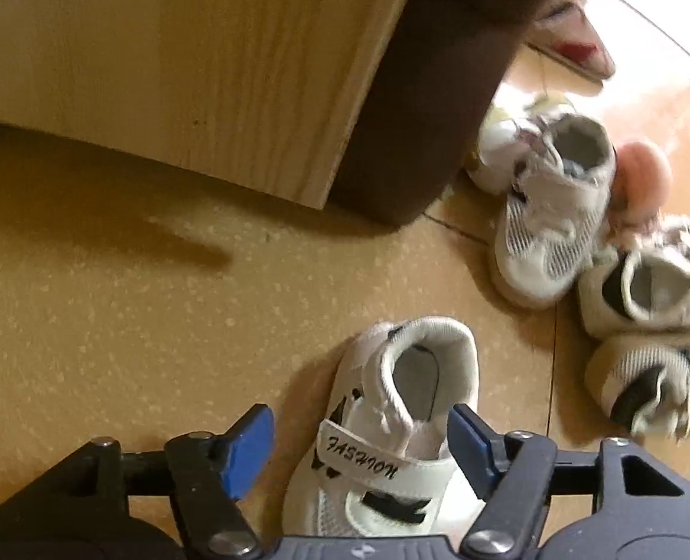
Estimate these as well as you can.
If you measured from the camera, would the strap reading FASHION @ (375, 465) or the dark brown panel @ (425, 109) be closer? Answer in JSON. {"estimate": "strap reading FASHION"}
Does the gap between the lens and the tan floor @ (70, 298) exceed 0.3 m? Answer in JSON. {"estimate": false}
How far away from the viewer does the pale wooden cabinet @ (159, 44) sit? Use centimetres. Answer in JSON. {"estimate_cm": 14.6}
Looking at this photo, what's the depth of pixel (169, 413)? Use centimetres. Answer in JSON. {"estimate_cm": 21.7}
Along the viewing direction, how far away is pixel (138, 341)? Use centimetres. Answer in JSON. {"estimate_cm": 23.1}
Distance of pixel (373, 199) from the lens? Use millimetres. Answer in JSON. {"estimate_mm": 286}
